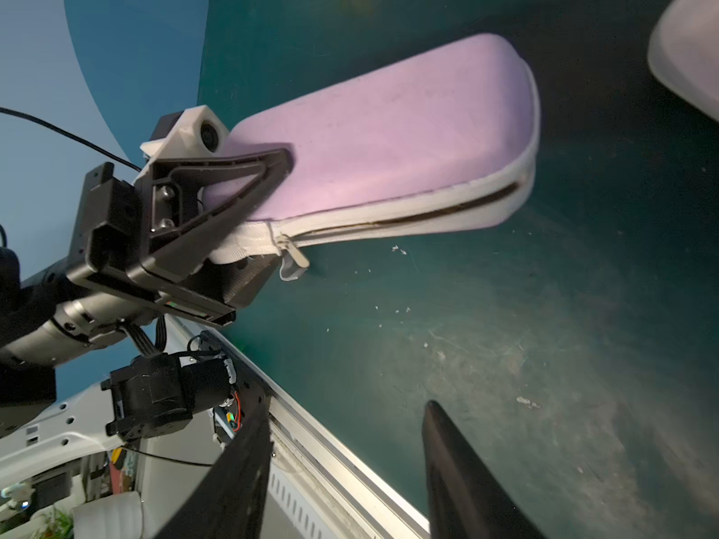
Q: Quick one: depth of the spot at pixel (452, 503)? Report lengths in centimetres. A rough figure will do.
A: about 8cm
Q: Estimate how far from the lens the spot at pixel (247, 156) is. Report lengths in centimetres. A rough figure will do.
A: about 15cm
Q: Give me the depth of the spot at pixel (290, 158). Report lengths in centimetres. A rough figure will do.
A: about 15cm
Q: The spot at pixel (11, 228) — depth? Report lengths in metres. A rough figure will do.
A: about 0.46m
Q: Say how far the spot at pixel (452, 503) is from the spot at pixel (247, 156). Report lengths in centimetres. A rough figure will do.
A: about 15cm
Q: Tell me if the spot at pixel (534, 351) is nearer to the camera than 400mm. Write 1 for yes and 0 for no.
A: 1
